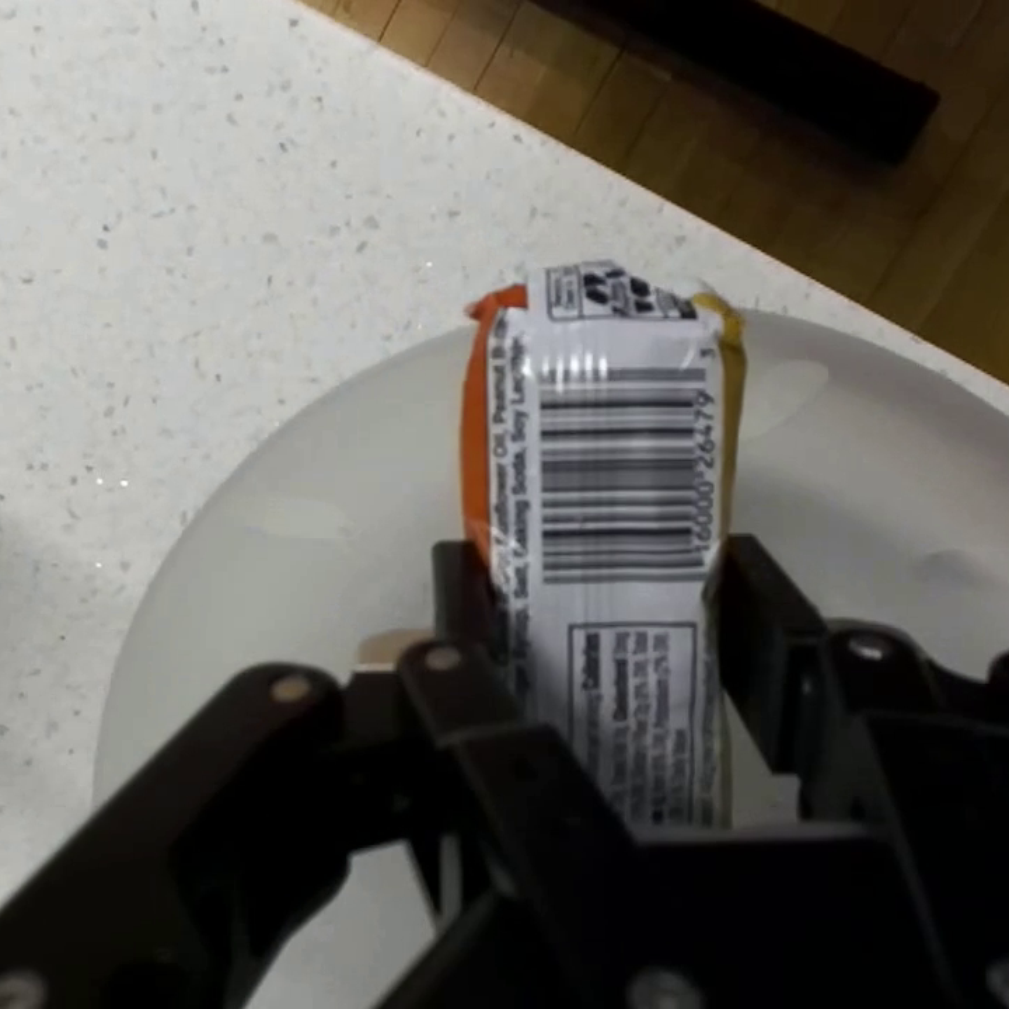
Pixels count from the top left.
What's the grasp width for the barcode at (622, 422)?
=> Around 2.6 cm across.
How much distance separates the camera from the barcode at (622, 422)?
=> Depth: 15.7 cm.
